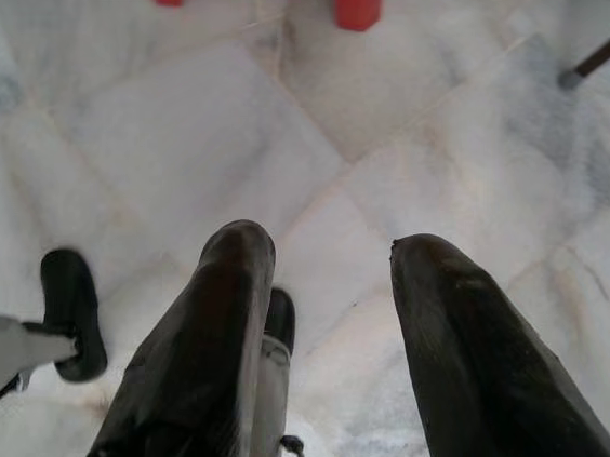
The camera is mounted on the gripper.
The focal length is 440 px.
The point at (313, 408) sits 63.7 cm from the camera.
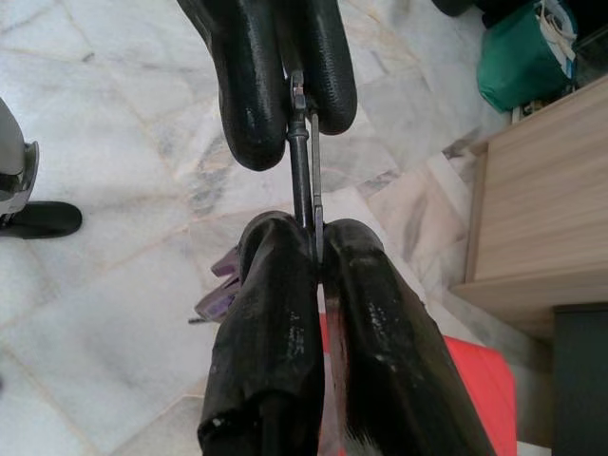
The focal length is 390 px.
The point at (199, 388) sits 76.6 cm from the camera.
